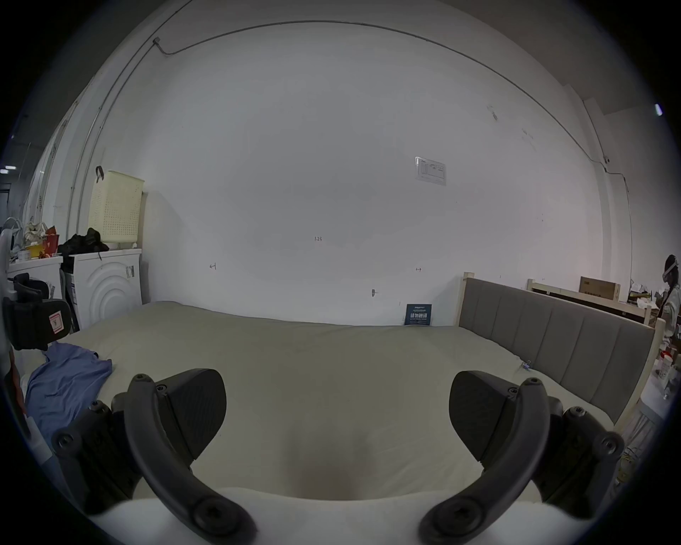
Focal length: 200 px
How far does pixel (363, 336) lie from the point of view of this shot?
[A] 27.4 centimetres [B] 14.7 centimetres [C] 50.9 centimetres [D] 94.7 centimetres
D
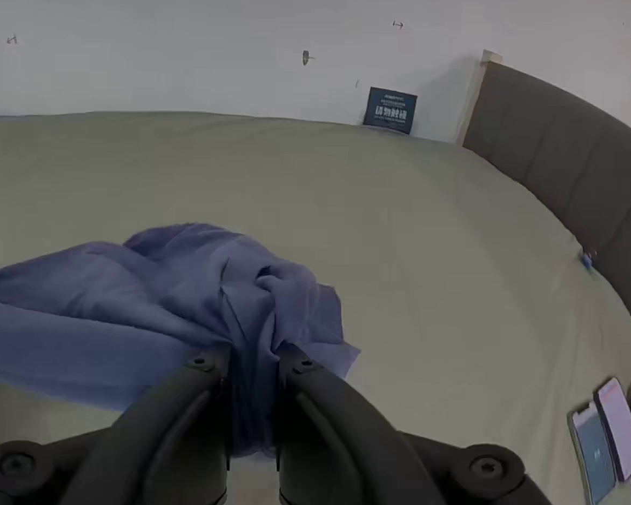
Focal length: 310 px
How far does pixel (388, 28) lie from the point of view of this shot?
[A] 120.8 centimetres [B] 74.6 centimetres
B
